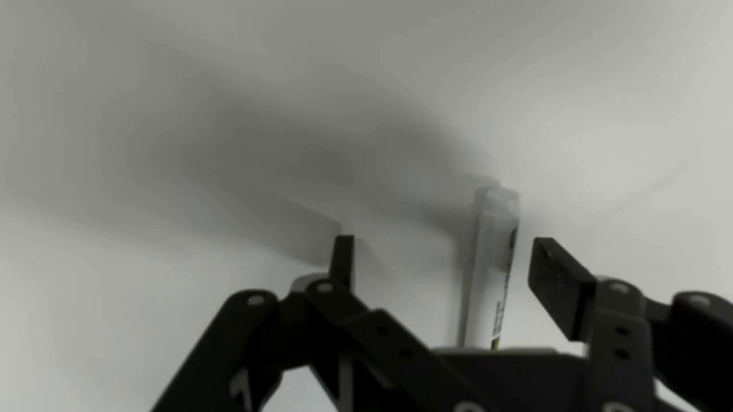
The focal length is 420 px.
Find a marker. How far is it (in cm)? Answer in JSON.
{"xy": [492, 272], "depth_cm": 18.1}
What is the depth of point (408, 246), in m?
0.180
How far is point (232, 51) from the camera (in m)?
0.133
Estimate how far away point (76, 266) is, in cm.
16.0
